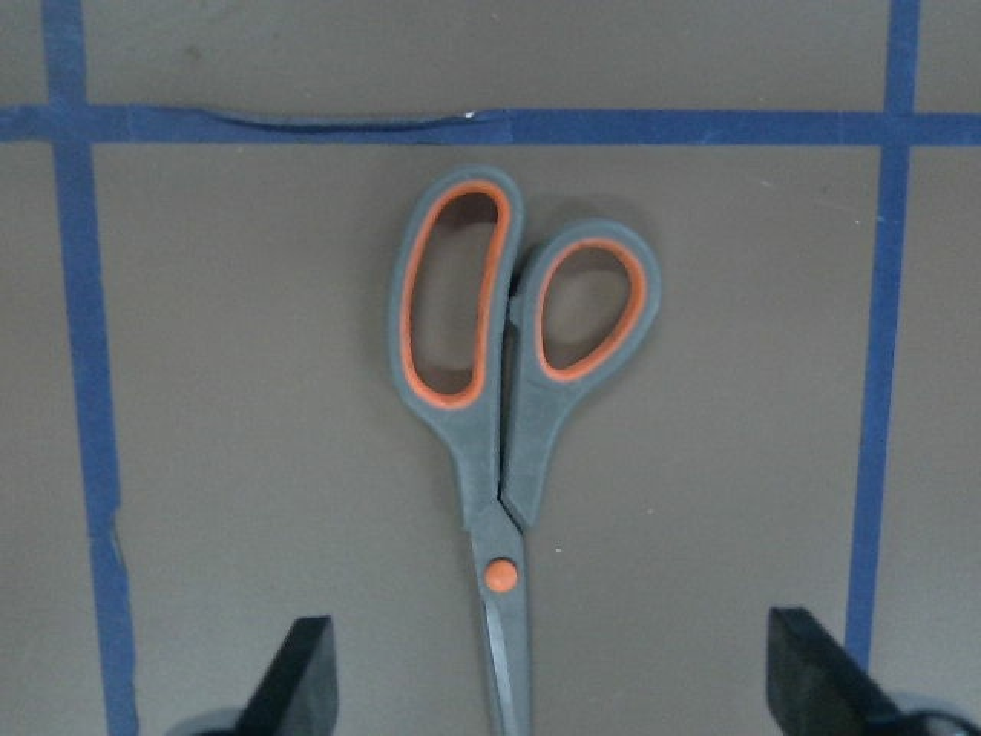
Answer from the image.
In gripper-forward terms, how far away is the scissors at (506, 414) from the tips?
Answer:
around 5.7 centimeters
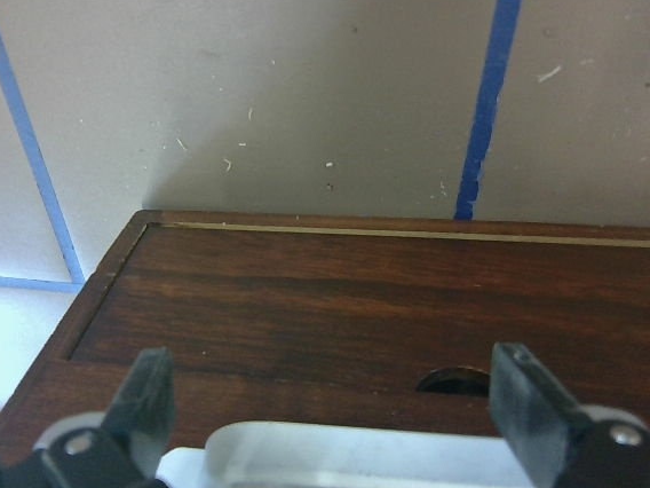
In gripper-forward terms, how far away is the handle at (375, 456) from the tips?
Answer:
around 0.6 centimeters
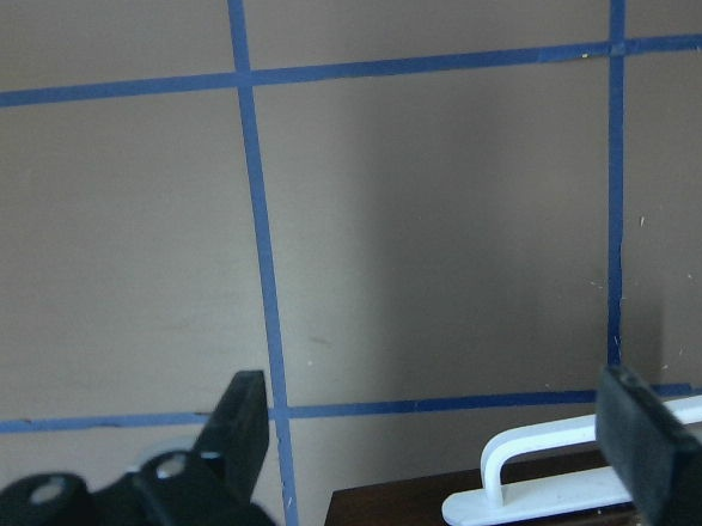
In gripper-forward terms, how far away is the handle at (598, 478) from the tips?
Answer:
around 9.2 centimeters
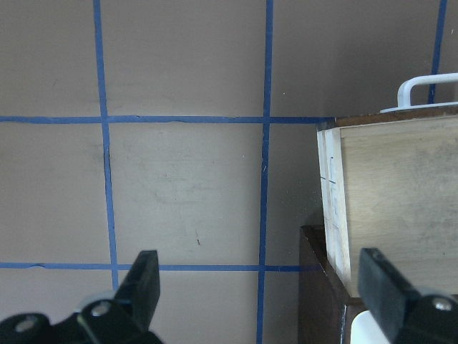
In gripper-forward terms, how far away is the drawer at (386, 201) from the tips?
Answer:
around 23.4 centimeters
